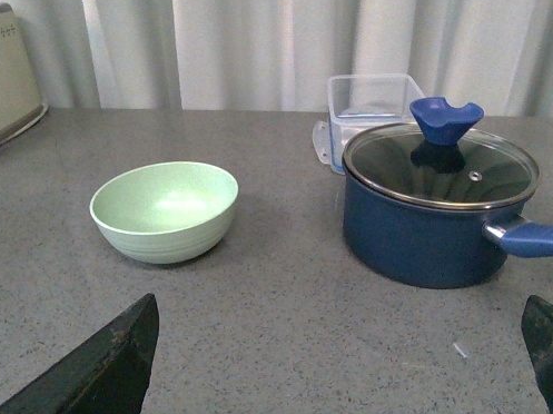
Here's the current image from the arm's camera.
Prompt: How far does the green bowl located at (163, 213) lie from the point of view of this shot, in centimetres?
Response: 46.6

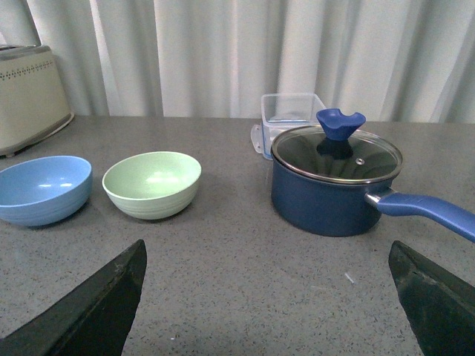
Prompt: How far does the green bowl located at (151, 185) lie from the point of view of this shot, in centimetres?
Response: 46.6

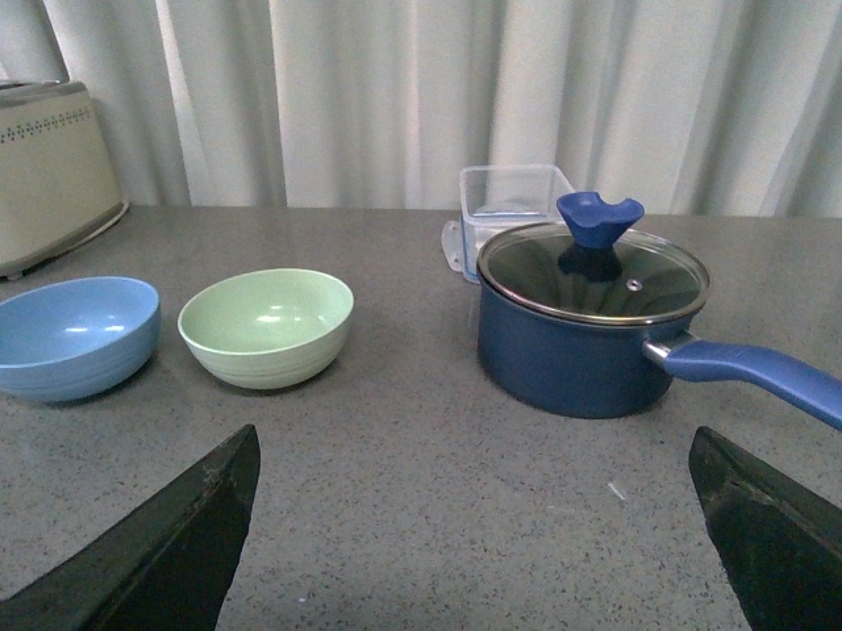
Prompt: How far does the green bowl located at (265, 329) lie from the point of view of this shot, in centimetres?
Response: 46.6

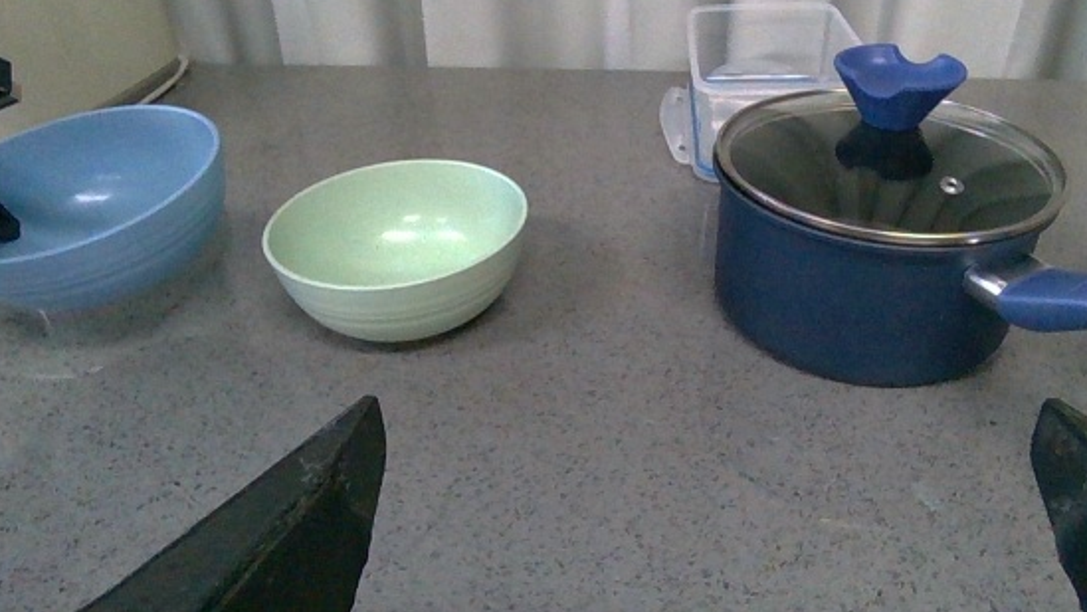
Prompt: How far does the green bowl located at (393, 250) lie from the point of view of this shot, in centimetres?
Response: 46.6

